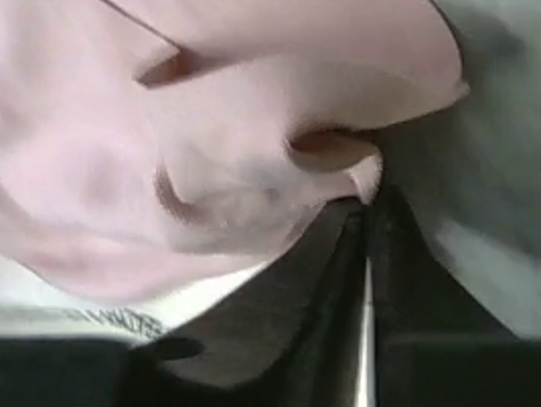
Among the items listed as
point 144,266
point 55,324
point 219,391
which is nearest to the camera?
point 219,391

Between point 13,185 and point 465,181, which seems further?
point 13,185

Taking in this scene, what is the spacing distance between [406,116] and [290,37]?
2.6cm

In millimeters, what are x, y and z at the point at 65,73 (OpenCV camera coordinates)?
(-47, -31, 194)

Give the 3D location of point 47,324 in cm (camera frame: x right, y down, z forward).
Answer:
(-8.0, 4.3, 31.7)

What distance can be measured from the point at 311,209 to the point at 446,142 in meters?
0.034

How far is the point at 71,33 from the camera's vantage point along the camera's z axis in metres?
0.181

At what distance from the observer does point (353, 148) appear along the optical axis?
0.146 metres

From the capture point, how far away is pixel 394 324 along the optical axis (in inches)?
3.33

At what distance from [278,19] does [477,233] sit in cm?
5.6

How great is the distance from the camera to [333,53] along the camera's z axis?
0.139 metres

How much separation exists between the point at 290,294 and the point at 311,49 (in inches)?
2.37

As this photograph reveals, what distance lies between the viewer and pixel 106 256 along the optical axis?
24.1cm

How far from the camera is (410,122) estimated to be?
14.4 centimetres

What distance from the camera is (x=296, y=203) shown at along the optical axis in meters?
0.163

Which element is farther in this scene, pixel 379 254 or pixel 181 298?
pixel 181 298

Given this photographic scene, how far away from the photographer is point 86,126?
0.671 feet

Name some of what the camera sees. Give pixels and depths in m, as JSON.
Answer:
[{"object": "pink fabric", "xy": [39, 27], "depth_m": 0.187}]
